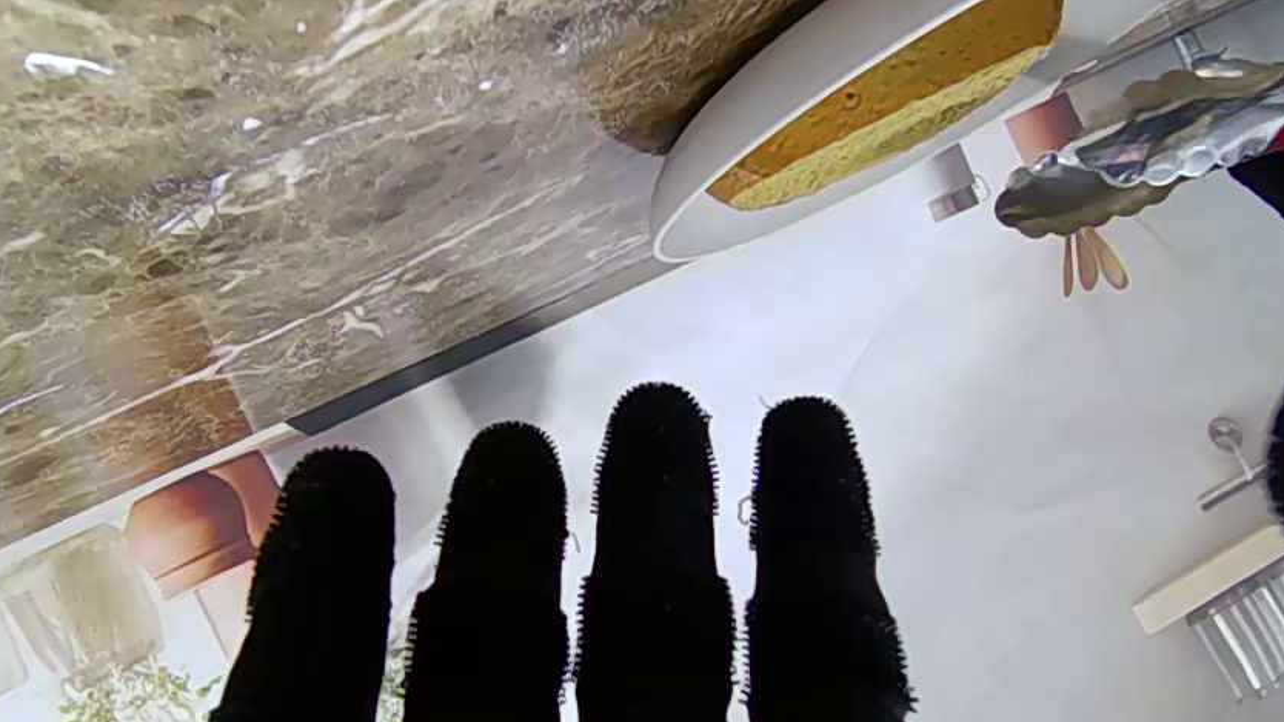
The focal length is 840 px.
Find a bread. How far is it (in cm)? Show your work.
Position in the image: (932, 82)
Edge pixels: (730, 206), (1063, 3)
Size in the image = sqrt((1063 - 730)^2 + (206 - 3)^2) = 390 px
Actual size: about 15.9 cm
Distance = focal length * actual size / size in the image = 840 * 15.9 / 390 = 34.2 cm
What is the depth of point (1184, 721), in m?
0.701
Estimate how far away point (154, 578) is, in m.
0.606
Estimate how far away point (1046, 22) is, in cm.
35.0
